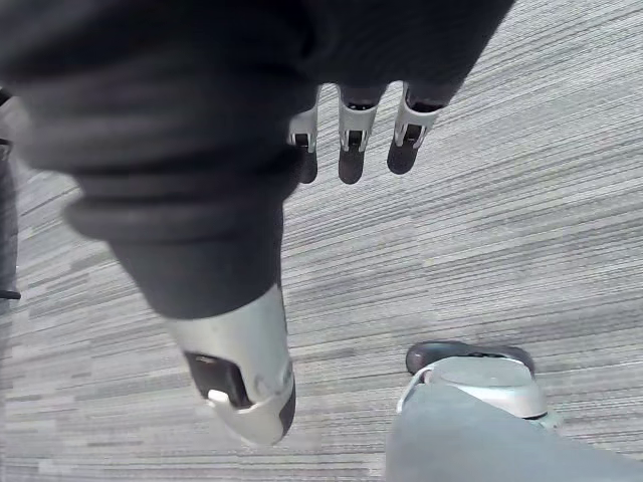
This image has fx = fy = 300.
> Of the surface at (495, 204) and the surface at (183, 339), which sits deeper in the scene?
The surface at (495, 204) is the more distant one.
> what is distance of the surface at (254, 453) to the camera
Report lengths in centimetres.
Roughly 60.9 centimetres.
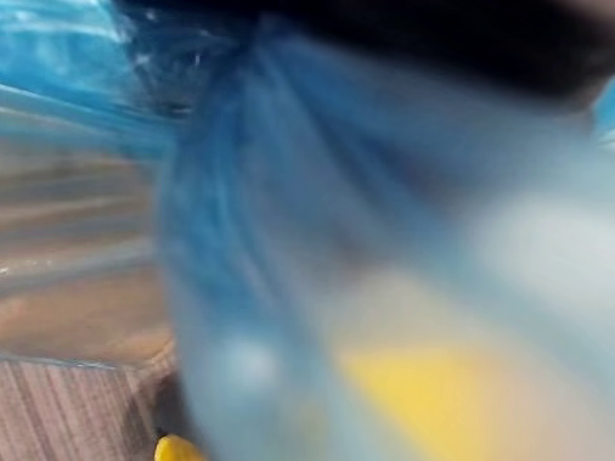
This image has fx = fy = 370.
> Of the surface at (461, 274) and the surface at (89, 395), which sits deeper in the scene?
The surface at (89, 395) is the more distant one.
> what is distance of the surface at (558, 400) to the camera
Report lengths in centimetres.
Roughly 11.7 centimetres.
